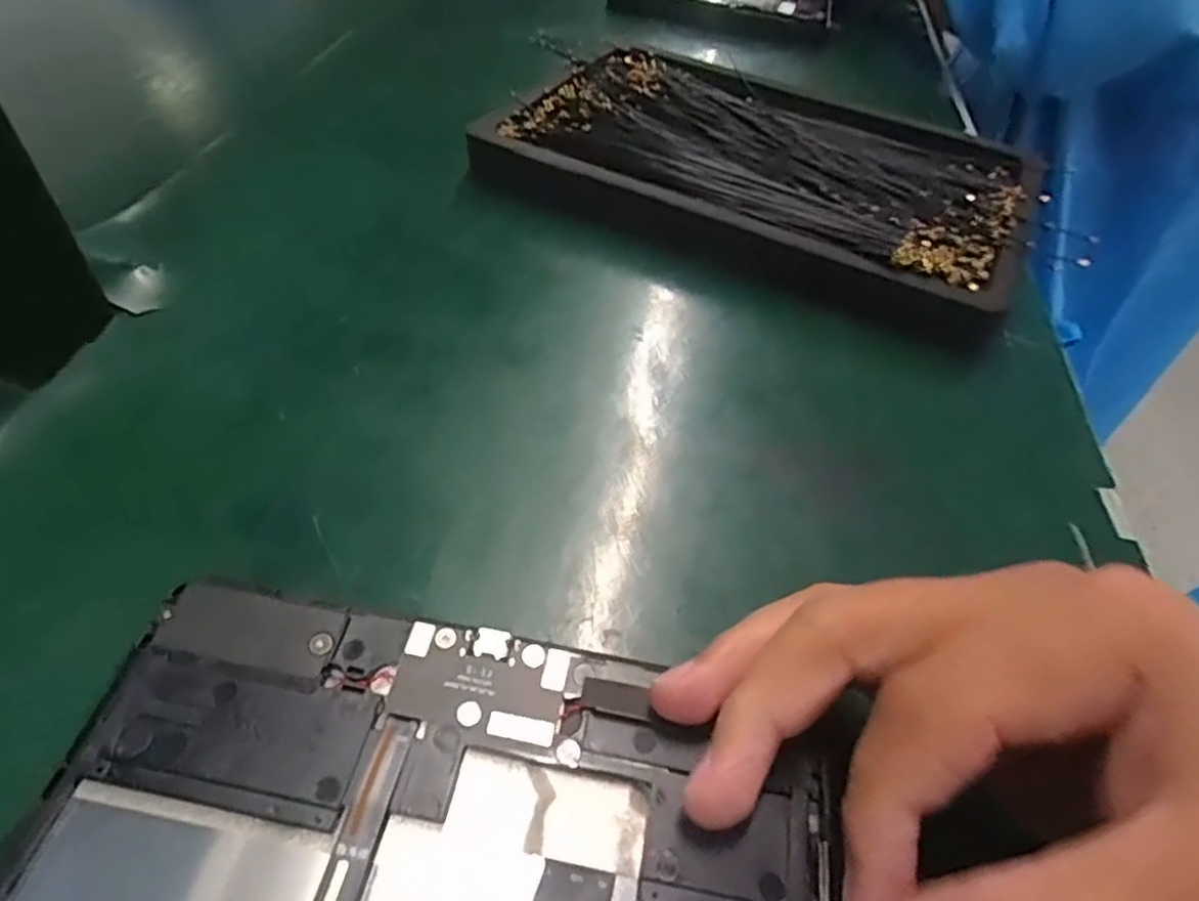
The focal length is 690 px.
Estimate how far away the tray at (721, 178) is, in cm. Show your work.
Endpoints: (467, 131), (1015, 283)
Real size ~ 28.0 cm
Size in pixels = sqrt((1015 - 467)**2 + (283 - 131)**2) = 569 px
Distance from the camera = focal length * real size / size in pixels = 690 * 28.0 / 569 = 34.0 cm
